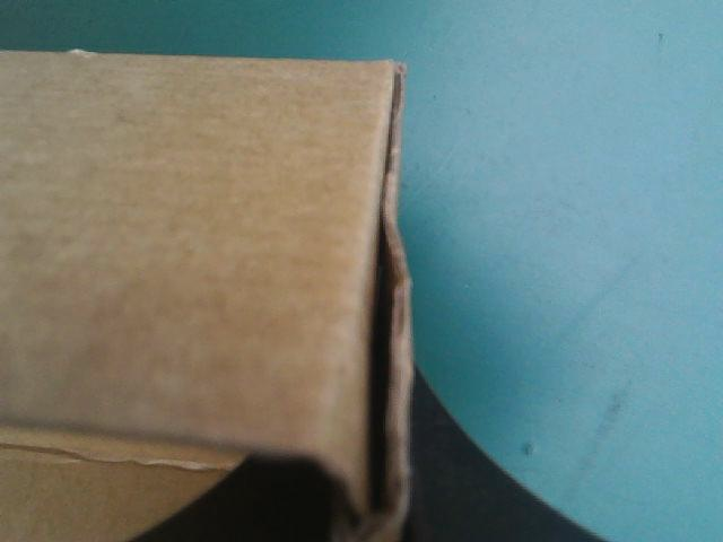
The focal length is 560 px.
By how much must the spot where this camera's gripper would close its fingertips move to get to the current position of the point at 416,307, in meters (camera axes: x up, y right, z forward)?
(0.006, 0.021, 0.105)

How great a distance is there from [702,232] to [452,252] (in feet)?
0.300

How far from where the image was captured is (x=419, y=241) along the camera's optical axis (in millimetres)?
229

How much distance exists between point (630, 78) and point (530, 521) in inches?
7.88

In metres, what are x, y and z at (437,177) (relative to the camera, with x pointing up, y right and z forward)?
(0.028, 0.032, 0.229)

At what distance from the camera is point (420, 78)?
23.1 cm

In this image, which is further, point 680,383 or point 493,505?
point 680,383

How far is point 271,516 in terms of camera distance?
63mm

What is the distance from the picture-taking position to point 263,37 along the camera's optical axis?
0.785 feet

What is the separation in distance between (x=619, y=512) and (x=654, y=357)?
0.195 feet

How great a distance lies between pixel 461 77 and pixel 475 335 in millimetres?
105

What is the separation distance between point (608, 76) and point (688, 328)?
0.100 metres

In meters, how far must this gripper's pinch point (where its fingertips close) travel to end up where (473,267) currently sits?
0.115

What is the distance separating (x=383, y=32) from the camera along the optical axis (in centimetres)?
23.4

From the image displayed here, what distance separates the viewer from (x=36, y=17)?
0.256 m

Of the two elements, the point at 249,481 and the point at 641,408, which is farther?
the point at 641,408

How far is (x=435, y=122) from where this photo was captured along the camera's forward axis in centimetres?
23.0

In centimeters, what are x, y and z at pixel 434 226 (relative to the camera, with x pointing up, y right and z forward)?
(0.8, 3.0, 22.8)

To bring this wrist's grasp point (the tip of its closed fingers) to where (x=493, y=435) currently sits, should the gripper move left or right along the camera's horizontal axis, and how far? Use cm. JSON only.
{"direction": "right", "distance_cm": 5.1}

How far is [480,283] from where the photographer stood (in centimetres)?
22.5

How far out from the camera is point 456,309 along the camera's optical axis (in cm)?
22.5

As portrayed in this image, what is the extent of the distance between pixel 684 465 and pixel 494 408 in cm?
6.9

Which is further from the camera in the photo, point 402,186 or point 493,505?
point 402,186

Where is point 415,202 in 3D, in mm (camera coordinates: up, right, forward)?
(17, 23, 230)

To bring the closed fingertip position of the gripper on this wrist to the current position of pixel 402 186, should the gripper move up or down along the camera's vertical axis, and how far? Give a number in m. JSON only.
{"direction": "up", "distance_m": 0.056}
